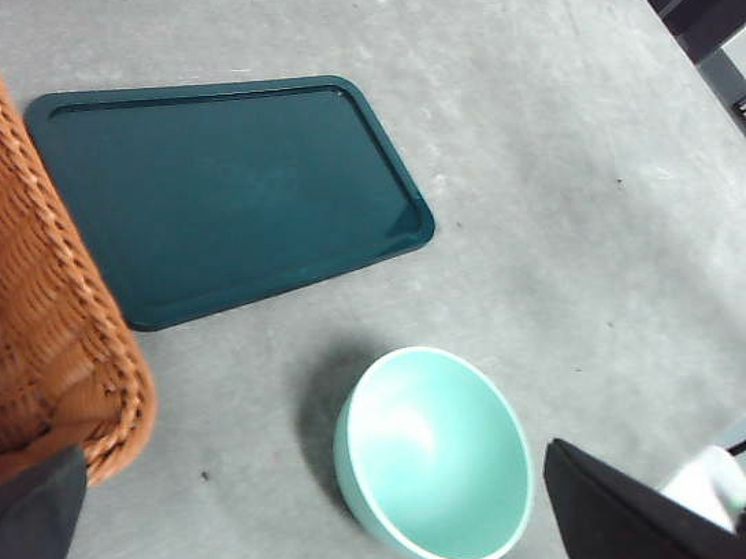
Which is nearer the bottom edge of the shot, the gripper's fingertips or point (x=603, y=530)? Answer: point (x=603, y=530)
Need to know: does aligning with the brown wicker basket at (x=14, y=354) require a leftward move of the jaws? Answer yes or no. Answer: yes
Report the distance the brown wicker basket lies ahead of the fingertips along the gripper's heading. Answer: ~0.174 m
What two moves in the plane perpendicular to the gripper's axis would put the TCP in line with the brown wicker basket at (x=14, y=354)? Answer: left 0.150 m and down 0.056 m
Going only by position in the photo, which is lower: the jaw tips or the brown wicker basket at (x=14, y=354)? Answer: the jaw tips
